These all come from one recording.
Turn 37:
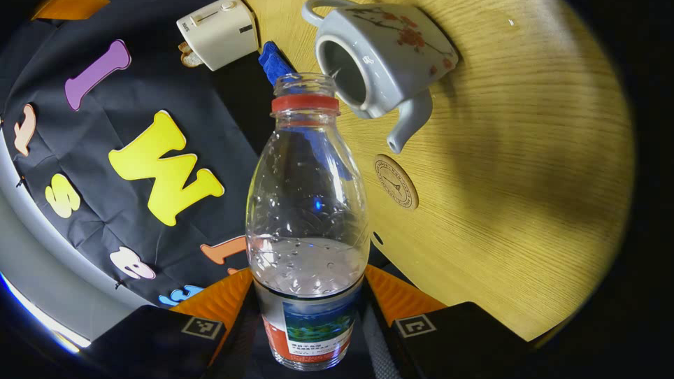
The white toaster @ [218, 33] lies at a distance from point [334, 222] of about 44.8 cm.
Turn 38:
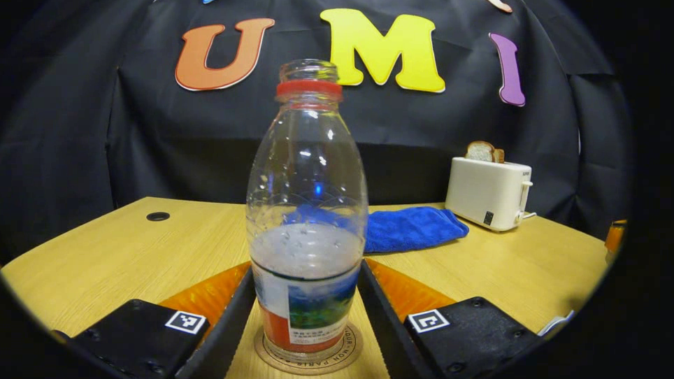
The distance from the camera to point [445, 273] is 23.9 cm.
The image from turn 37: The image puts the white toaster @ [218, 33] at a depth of 27.0 cm.
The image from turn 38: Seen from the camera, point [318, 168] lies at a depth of 9.0 cm.
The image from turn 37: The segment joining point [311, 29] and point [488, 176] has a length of 26.8 cm.
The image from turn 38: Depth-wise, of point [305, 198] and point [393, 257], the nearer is point [305, 198].
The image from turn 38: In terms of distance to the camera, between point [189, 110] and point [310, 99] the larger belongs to point [189, 110].
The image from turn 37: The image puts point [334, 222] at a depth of 8.8 cm.
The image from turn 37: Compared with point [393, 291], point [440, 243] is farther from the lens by 19.4 cm.
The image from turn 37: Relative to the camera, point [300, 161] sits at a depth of 8.5 cm.
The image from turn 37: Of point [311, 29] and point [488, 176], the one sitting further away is point [311, 29].
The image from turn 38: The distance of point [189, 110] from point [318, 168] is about 51.4 cm.
